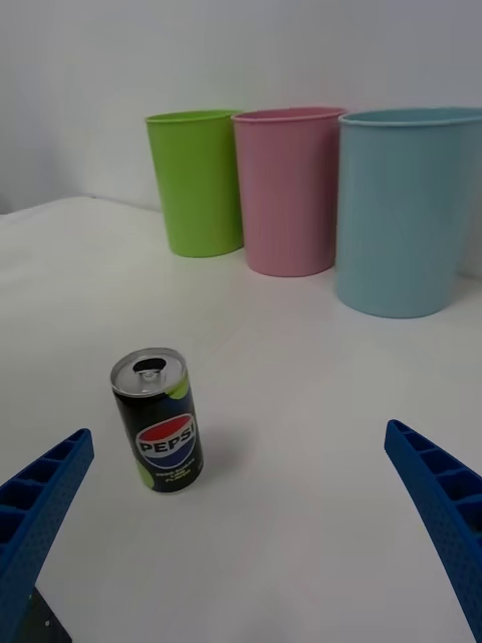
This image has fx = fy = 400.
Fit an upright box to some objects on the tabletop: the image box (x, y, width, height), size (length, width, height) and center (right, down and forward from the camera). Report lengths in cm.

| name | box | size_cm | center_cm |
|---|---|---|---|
| black pepsi can | [110, 349, 93, 144] | [5.2, 4.9, 9.9] | [-5.9, 7.7, 29.5] |

